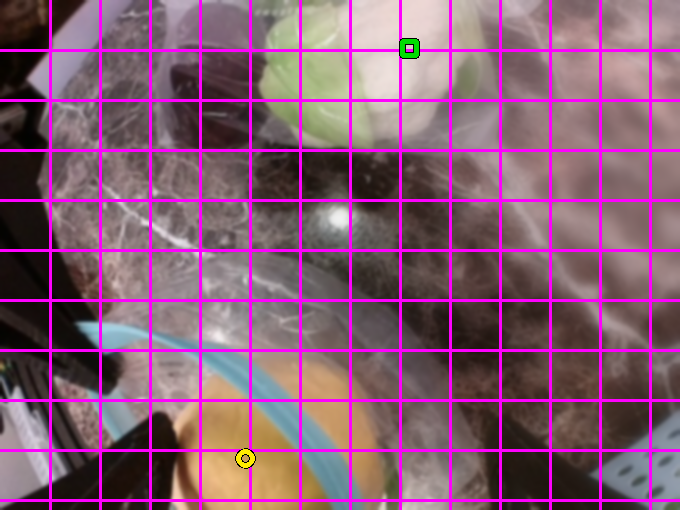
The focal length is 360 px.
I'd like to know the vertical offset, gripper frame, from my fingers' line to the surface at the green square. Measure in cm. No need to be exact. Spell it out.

up: eleven centimetres

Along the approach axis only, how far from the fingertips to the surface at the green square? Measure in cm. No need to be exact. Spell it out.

nine centimetres

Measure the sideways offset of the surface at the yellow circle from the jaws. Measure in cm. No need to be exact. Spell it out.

left: two centimetres

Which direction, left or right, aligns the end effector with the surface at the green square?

right

